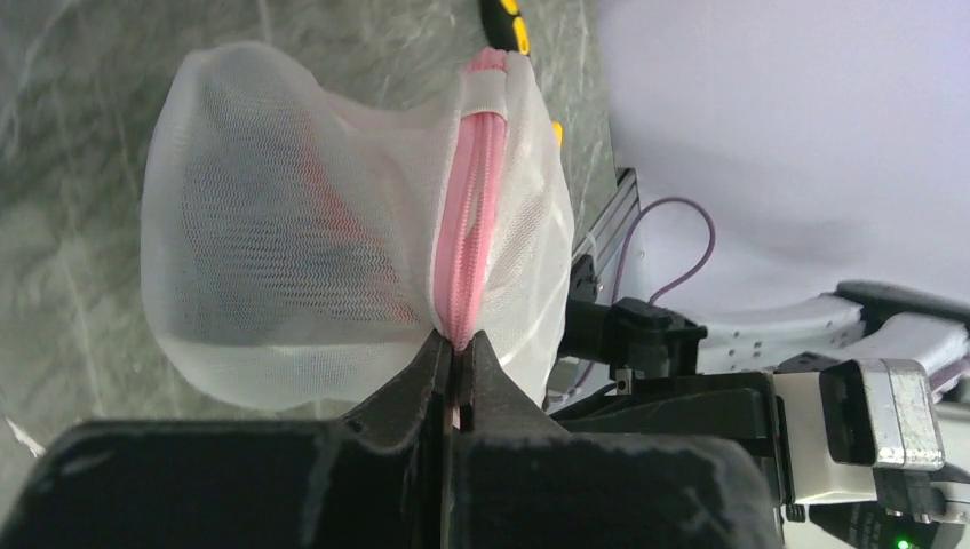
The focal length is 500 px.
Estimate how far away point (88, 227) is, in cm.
20.1
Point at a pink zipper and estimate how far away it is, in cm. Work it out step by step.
Pixel: (470, 216)
Edges: (441, 226), (491, 234)
Size in pixels = sqrt((491 - 441)^2 + (234 - 226)^2) = 51 px
Physical size ≈ 1.4 cm
Distance = focal length * physical size / size in pixels = 500 * 1.4 / 51 = 13.7 cm
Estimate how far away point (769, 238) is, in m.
0.67
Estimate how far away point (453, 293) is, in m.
0.13
